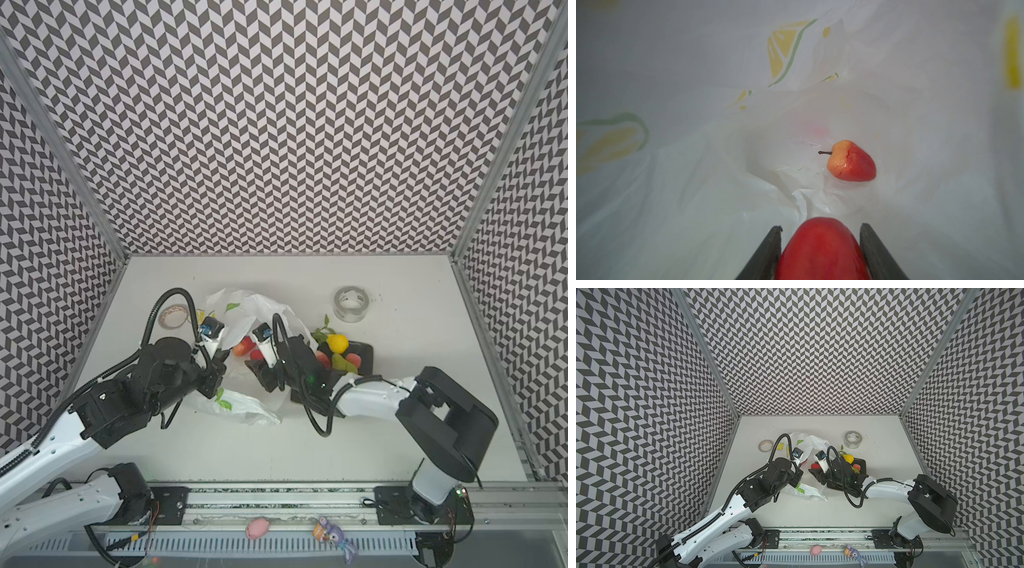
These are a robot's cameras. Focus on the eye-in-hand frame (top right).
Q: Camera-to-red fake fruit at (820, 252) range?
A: 7.2 centimetres
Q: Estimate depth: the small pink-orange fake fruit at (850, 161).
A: 22.2 centimetres
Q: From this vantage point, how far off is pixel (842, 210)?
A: 21.5 centimetres
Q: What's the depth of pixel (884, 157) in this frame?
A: 25.1 centimetres
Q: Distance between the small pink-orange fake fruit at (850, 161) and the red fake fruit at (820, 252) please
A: 16.2 centimetres
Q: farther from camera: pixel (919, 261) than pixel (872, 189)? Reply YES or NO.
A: NO
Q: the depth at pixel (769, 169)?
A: 27.1 centimetres
